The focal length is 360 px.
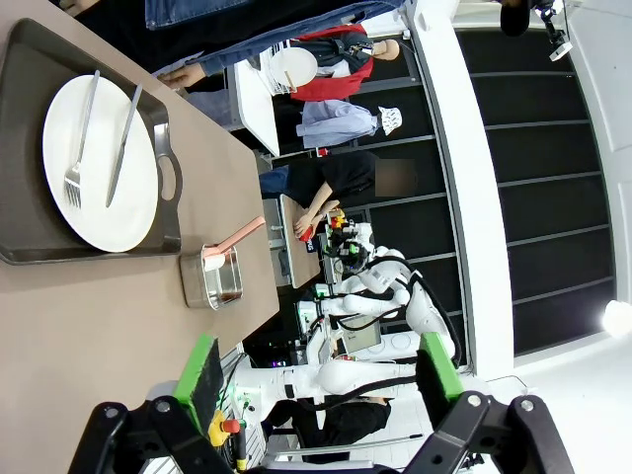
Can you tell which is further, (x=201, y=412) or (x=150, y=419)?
(x=201, y=412)

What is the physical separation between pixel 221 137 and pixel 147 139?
0.440 meters

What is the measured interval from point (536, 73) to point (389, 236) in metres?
3.502

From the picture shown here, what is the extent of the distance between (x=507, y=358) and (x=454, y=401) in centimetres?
507.2

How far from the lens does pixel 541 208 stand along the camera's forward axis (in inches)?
169.36

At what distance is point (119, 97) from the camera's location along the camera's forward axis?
0.465m

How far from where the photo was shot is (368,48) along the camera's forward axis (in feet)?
7.172

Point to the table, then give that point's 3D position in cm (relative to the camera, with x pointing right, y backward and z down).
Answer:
[100, 327], at (-27.8, -40.0, 11.0)

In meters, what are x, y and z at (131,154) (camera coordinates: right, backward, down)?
(-0.286, -0.500, -0.137)

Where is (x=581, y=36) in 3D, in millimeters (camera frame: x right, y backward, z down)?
(4099, -3737, -3183)

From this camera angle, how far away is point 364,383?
0.997 metres

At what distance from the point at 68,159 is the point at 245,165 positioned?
0.815 meters

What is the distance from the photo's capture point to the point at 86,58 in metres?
0.376

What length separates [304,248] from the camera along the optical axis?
2612 millimetres

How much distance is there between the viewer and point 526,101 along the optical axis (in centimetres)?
437.9

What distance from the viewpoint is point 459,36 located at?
178.65 inches

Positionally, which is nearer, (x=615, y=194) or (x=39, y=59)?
(x=39, y=59)

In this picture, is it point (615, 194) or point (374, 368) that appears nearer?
point (374, 368)

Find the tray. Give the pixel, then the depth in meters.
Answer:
(30, 238), 0.300 meters
